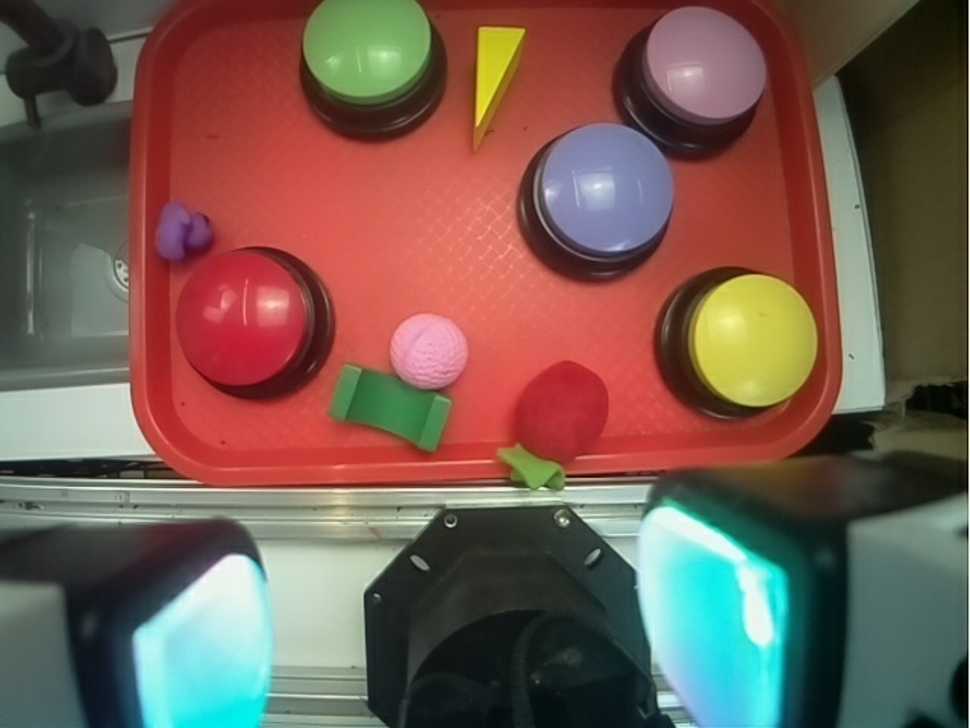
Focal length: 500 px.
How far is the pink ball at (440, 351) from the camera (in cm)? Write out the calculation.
Actual span ≈ 4.0 cm
Edges: (391, 351), (467, 351)
Apparent span = 467 − 391 = 76 px
Distance from the camera = focal length × actual span / apparent span = 500 × 4.0 / 76 = 26.3 cm
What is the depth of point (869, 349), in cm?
30.7
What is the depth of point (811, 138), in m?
0.292
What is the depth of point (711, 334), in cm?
26.1
